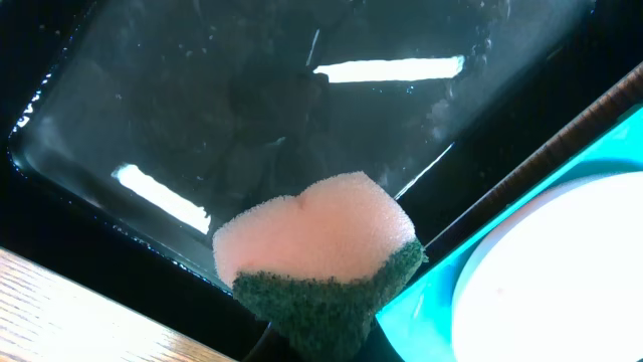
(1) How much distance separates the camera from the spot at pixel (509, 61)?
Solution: Around 16.6 cm.
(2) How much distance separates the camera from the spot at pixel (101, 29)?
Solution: Around 14.1 cm.
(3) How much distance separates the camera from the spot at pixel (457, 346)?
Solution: Around 25.0 cm.
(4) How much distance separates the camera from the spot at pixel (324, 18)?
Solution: Around 15.0 cm.
